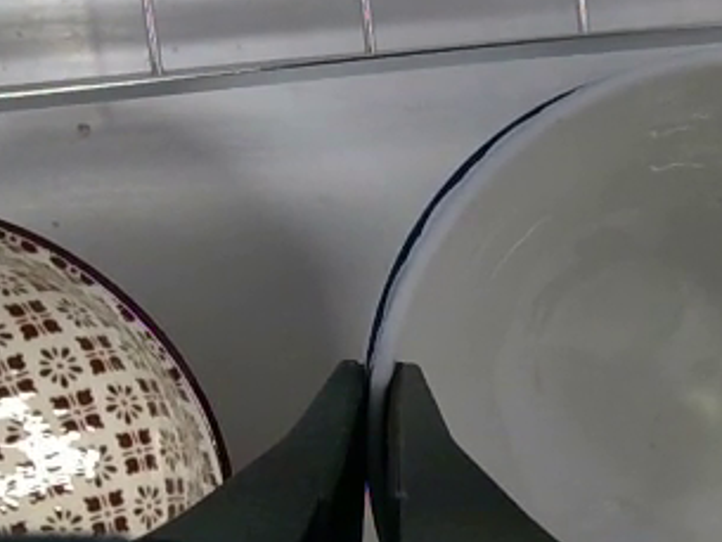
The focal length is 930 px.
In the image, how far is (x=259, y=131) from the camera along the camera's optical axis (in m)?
0.213

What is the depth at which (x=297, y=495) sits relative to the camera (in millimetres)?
91

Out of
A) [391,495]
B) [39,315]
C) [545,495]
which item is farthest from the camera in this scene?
[39,315]

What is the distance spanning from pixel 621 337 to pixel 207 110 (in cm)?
10.5

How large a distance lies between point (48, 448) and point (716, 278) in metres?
0.147

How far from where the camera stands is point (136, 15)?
21.0 centimetres

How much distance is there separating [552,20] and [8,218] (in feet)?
0.435

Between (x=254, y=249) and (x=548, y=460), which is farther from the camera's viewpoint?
(x=254, y=249)

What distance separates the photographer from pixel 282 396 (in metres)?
0.220

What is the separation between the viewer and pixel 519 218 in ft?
0.524

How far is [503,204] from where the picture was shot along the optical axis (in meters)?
0.154

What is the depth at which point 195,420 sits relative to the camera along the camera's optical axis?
0.522 feet

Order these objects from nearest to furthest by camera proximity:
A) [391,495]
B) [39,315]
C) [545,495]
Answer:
[391,495] → [545,495] → [39,315]

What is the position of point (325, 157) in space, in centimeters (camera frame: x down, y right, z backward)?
(-2.6, -0.8, -21.4)

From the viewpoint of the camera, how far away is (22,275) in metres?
0.188

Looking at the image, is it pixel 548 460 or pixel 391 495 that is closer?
pixel 391 495

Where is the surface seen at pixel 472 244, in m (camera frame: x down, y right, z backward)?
(-0.004, 0.019, -0.156)

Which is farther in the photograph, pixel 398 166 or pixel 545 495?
pixel 398 166

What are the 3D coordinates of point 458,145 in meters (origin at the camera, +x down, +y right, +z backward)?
(-0.029, 0.023, -0.213)

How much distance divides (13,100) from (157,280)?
1.98 inches

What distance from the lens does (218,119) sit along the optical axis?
213 mm

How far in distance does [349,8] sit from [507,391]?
9.3 centimetres

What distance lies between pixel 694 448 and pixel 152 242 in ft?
0.417
